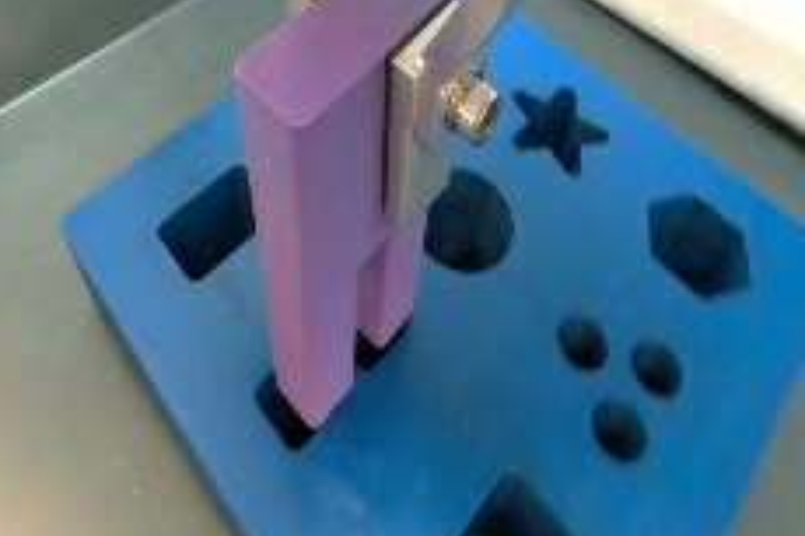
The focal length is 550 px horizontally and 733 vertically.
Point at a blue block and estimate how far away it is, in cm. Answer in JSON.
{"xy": [596, 408], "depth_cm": 19.0}
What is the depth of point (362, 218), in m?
0.14
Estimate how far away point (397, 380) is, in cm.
19.1
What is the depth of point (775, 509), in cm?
22.7
